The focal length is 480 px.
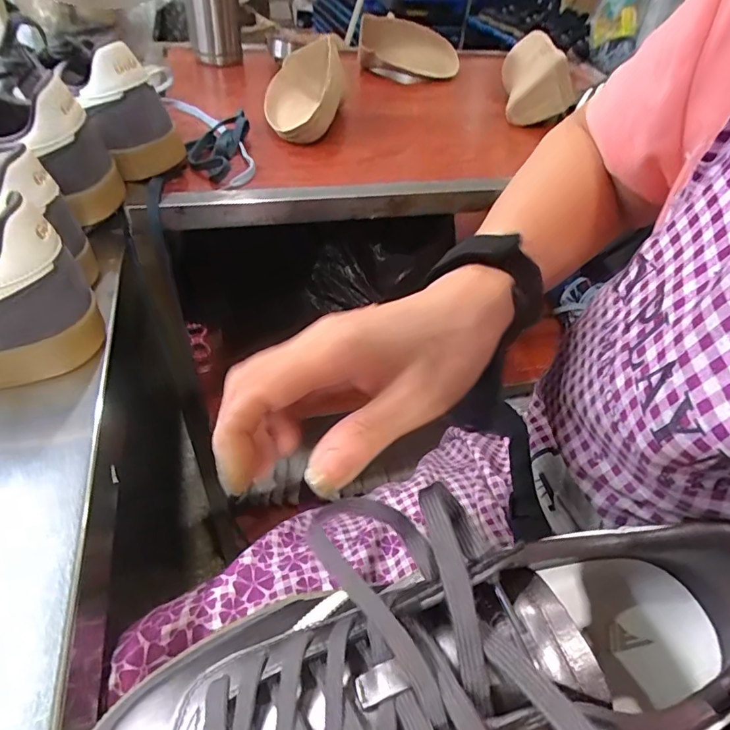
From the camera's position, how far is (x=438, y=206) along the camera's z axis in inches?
19.89

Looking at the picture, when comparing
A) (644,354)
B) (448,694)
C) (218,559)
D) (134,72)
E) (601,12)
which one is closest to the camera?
(448,694)

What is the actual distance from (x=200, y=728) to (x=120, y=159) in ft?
1.48

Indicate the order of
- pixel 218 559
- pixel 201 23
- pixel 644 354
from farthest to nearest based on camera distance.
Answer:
pixel 218 559
pixel 201 23
pixel 644 354

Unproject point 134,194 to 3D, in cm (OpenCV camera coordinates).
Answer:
(-20.6, -15.2, 43.2)

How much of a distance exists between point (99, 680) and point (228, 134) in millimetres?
506

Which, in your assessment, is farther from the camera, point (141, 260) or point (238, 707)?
point (141, 260)

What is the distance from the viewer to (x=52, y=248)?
0.929 ft

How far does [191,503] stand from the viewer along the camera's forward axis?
105.4 cm

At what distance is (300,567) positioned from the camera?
0.30 meters

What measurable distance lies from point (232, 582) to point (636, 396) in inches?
9.46

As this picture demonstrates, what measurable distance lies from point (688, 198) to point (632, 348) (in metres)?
0.07

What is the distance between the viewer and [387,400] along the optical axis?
0.627 feet

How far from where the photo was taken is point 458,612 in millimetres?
166

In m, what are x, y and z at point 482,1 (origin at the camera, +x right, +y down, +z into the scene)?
(0.511, -1.578, 2.103)

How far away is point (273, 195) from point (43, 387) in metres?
0.26

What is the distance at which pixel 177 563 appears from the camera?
106.6 cm

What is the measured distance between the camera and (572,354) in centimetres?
26.0

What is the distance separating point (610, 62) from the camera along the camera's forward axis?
1.32 metres

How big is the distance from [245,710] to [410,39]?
90.7 cm

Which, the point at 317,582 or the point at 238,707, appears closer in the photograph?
the point at 238,707

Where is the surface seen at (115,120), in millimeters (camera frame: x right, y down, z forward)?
(-211, -207, 410)

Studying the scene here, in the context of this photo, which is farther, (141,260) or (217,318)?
(217,318)
